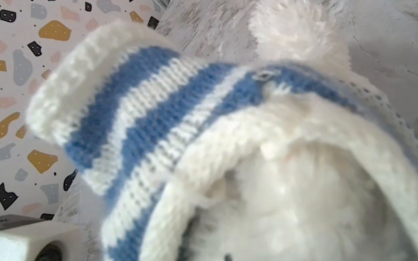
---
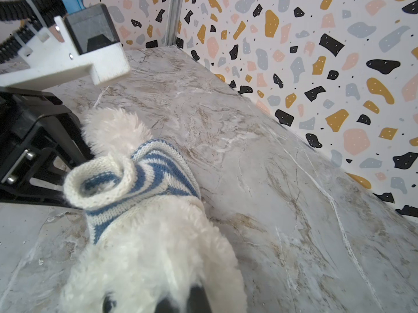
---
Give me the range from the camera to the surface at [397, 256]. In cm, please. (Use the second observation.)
40.7cm
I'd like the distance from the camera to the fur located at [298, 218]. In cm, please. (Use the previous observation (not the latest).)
7.6cm
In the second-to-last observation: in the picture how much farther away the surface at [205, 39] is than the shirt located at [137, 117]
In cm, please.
53.4cm
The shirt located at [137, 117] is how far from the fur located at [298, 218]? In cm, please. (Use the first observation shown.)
4.7cm
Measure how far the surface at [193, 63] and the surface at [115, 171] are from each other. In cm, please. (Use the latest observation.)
65.8cm
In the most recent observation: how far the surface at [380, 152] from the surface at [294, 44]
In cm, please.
31.7cm
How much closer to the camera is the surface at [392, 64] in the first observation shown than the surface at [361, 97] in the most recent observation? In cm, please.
15.1cm
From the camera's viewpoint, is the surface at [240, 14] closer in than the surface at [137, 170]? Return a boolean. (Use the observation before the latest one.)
False
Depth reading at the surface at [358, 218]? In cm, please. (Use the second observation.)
44.2cm
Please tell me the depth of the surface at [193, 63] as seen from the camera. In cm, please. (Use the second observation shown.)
69.3cm
